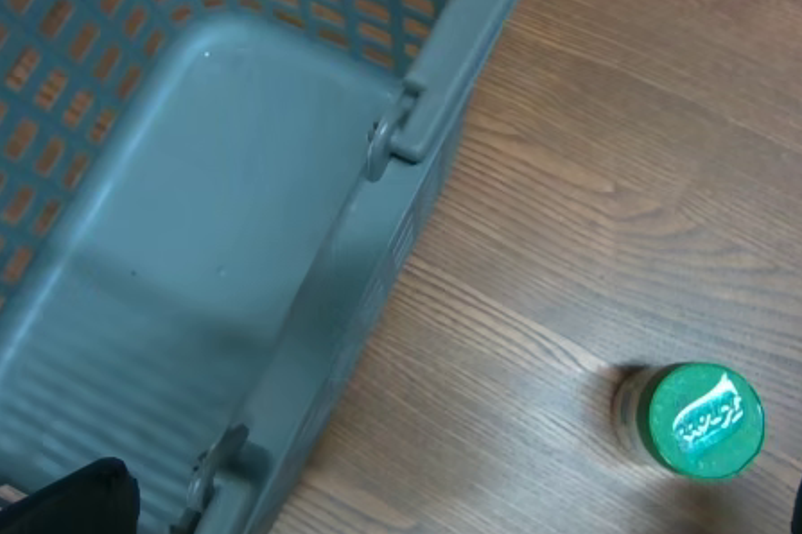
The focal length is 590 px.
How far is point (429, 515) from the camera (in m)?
0.400
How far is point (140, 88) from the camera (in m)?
0.434
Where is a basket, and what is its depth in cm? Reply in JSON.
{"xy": [167, 129], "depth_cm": 44.3}
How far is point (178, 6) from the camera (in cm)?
42.9
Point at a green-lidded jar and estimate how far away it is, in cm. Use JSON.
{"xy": [686, 404], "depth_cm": 32.6}
